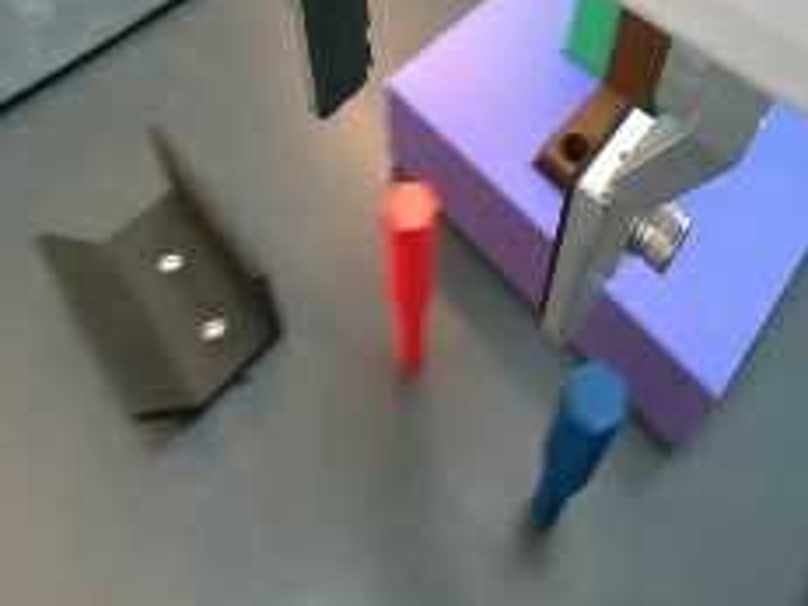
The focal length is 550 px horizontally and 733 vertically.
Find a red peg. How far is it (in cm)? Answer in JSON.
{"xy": [407, 208], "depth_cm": 24.0}
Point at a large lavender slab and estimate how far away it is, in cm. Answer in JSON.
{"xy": [470, 117], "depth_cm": 33.1}
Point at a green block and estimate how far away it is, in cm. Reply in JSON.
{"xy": [596, 22], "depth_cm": 32.8}
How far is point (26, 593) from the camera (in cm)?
26.8
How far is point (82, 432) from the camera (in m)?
0.304
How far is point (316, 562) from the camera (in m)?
0.274
